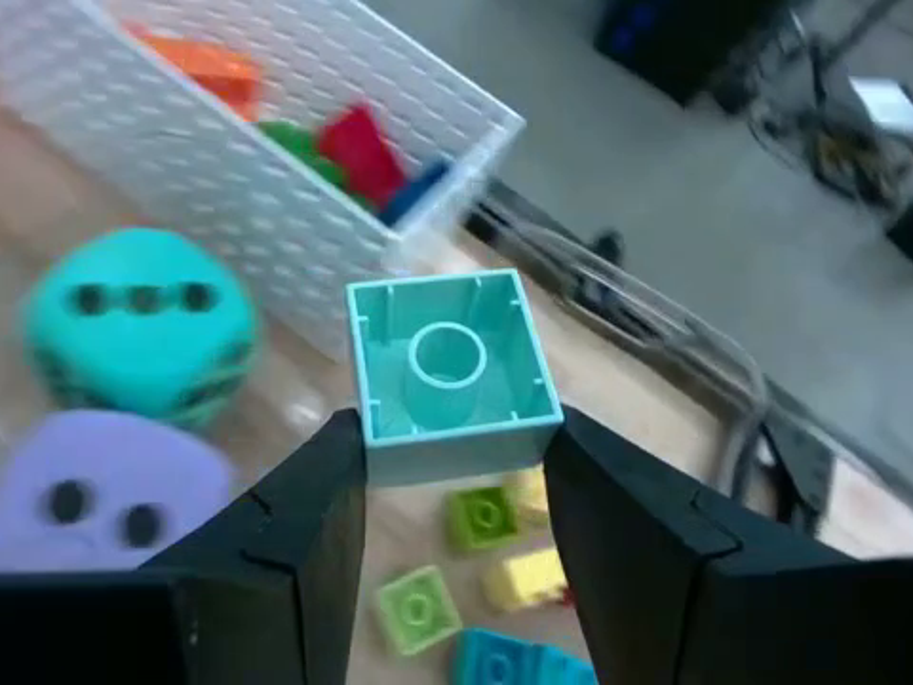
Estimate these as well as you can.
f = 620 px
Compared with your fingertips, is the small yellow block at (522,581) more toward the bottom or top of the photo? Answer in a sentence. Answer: The small yellow block at (522,581) is closer to the bottom edge than the fingertips.
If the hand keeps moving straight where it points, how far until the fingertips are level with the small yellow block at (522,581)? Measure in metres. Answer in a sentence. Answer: In the gripper's forward direction, the gap from the tips to the small yellow block at (522,581) measures 0.155 metres.
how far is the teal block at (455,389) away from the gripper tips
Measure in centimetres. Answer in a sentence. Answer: Distance from the claw tips to the teal block at (455,389) is estimated at 1.4 centimetres.
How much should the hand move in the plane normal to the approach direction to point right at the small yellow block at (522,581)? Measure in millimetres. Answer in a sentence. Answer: To line the gripper up with the small yellow block at (522,581) in its own frame, it should move 47 millimetres right and 168 millimetres down.
